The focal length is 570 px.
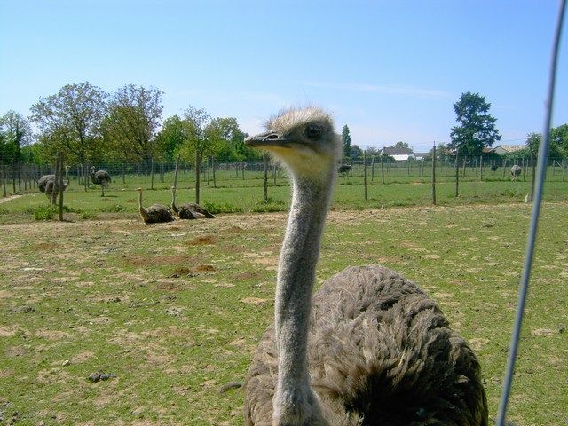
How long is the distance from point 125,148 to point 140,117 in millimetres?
2883

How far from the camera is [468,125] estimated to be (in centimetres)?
5134

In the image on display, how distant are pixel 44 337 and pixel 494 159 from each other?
38171mm

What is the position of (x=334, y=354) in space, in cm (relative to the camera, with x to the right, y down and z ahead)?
(25, 70, 282)

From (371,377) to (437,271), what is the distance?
5.26 metres

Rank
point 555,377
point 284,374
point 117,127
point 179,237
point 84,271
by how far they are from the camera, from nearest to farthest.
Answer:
point 284,374 → point 555,377 → point 84,271 → point 179,237 → point 117,127

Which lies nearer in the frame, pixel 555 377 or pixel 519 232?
pixel 555 377

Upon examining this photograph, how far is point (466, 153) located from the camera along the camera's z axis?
166ft

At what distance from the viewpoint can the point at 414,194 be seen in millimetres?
22312

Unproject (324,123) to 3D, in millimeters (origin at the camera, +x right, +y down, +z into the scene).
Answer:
(178, -392, 2520)

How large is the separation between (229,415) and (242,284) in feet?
11.1

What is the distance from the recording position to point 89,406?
3.86m

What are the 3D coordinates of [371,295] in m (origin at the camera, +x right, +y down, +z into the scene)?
(0.52, 0.49, 3.39)

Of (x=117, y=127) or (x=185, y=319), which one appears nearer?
(x=185, y=319)

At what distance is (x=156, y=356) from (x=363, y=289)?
2118 mm

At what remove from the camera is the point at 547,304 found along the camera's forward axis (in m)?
6.03

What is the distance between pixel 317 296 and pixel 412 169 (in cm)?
3969

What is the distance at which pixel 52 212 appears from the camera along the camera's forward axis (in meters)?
14.6

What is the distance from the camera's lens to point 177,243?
10.2 meters

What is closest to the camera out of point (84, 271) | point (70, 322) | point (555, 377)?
point (555, 377)

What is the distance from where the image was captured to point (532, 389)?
404cm

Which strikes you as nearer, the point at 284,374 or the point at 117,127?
the point at 284,374

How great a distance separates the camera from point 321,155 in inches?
97.7
